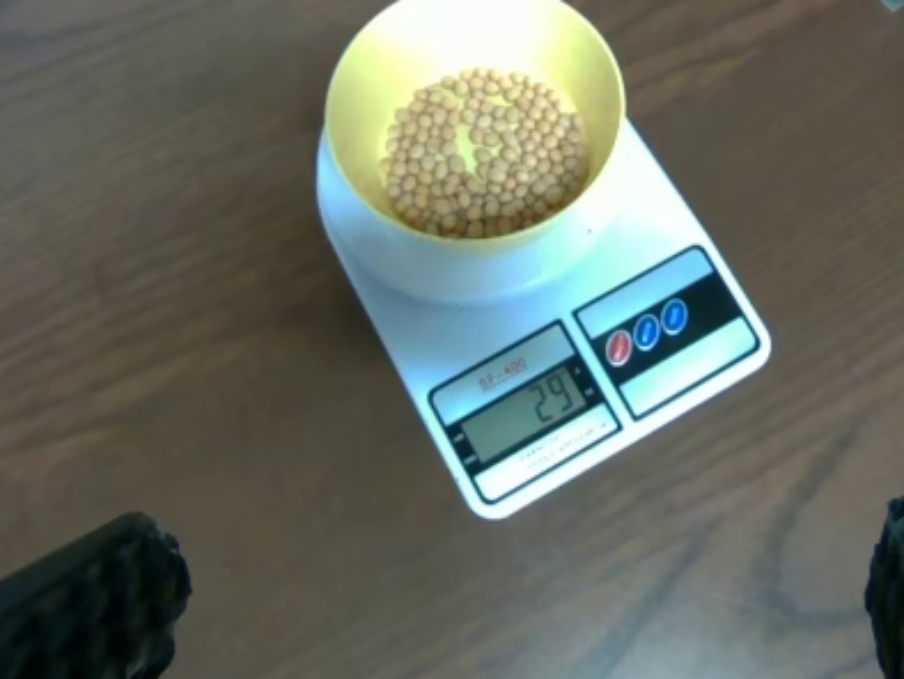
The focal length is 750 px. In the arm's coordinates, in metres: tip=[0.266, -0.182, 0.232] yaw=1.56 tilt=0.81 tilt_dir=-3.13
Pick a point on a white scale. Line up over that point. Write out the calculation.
White scale: pixel (551, 372)
Where the gripper would land: (537, 565)
Gap right in the image ≈ 0.006 m
Gap up in the image ≈ 0.080 m
Image right, in the arm's axes = (cos(yaw), sin(yaw)) = (cos(1.56), sin(1.56)) = (0.011, 1.000)
Image up, in the arm's axes = (-sin(yaw), cos(yaw)) = (-1.000, 0.011)
Move = gap right · image right + gap up · image up = 0.006 · (0.011, 1.000) + 0.080 · (-1.000, 0.011) = (-0.080, 0.007) m
Target = tip + move = (0.266, -0.182) + (-0.080, 0.007) = (0.186, -0.175) m
Length of the move = √((-0.080)² + 0.007²) = 0.080 m
Lined up already (within 0.02 m)? 0.080 ≥ 0.02, so no
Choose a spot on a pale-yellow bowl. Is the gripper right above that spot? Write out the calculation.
Pale-yellow bowl: pixel (464, 24)
Where the gripper would land: (537, 565)
Gap right in the image ≈ -0.032 m
Gap up in the image ≈ 0.225 m
Image right, in the arm's axes = (cos(yaw), sin(yaw)) = (cos(1.56), sin(1.56)) = (0.011, 1.000)
Image up, in the arm's axes = (-sin(yaw), cos(yaw)) = (-1.000, 0.011)
Move = gap right · image right + gap up · image up = -0.032 · (0.011, 1.000) + 0.225 · (-1.000, 0.011) = (-0.225, -0.030) m
Target = tip + move = (0.266, -0.182) + (-0.225, -0.030) = (0.041, -0.212) m
Length of the move = √((-0.225)² + (-0.030)²) = 0.227 m
Lined up (within 0.02 m)? 0.227 ≥ 0.02, so no
